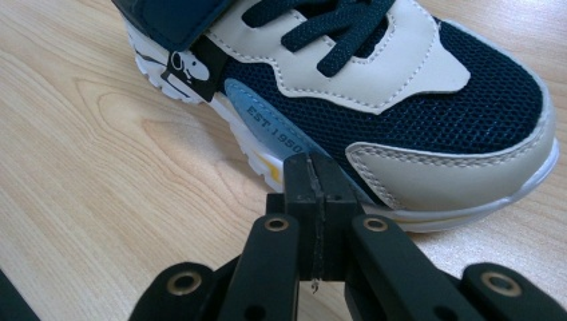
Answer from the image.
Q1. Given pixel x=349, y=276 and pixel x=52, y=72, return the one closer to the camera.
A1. pixel x=349, y=276

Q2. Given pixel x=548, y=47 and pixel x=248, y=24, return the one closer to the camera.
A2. pixel x=248, y=24

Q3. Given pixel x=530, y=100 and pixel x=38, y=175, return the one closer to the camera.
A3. pixel x=530, y=100

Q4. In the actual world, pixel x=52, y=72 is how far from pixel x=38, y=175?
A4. 8.3 centimeters

